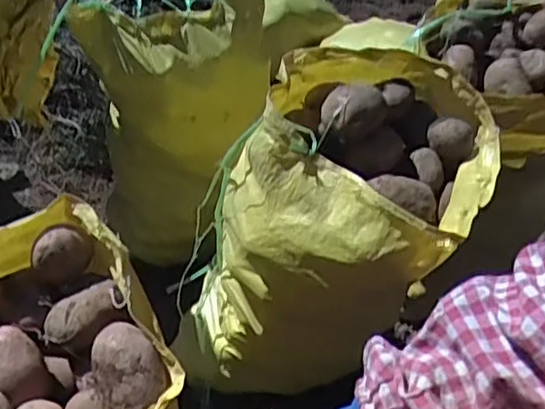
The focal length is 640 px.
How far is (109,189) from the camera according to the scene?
210.4 cm

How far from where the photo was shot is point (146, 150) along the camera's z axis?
143.8 centimetres

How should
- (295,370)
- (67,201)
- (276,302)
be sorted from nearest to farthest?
(67,201) → (276,302) → (295,370)

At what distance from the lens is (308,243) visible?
34.43 inches

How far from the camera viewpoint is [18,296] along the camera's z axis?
73.1 centimetres

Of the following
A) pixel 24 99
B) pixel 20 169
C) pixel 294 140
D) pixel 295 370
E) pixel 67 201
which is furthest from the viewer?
pixel 20 169

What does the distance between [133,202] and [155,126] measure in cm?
27.5

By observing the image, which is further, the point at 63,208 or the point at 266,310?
the point at 266,310

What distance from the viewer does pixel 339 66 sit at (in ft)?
3.35

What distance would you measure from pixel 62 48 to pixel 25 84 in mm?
693

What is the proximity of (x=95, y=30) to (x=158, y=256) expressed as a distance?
2.263 ft

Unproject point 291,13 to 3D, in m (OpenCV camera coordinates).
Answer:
(0.078, -0.779, 2.631)

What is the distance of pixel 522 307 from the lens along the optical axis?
0.38m

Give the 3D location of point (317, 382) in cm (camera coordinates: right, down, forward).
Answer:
(8.9, 35.1, 127.7)

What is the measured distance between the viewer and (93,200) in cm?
212.9

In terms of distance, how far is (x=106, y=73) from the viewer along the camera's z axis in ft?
4.19

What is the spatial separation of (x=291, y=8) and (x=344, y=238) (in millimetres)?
1937

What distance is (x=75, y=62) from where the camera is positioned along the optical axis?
2.16m

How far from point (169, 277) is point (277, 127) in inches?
39.30

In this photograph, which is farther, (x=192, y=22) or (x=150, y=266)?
(x=150, y=266)

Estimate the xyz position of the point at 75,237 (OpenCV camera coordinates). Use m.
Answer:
(-0.225, 0.038, 0.722)

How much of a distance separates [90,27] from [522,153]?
810 millimetres

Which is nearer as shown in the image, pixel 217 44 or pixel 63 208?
pixel 63 208
